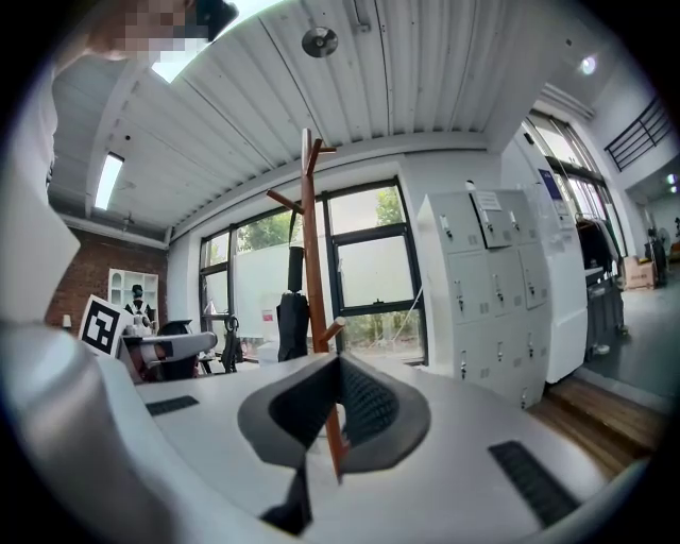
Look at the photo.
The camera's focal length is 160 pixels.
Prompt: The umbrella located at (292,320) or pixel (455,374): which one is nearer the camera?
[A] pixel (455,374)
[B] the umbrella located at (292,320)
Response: [B]

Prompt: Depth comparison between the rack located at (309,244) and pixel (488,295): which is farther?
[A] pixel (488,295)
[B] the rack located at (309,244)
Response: [A]

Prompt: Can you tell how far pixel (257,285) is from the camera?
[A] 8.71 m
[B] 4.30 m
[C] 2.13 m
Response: [C]

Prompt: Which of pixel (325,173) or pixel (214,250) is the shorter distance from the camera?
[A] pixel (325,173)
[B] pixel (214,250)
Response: [A]

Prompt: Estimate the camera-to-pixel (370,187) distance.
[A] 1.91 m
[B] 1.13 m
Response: [A]

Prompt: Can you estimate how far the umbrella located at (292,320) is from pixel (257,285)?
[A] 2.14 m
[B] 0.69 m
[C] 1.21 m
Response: [A]

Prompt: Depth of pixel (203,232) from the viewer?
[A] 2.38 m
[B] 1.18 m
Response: [A]

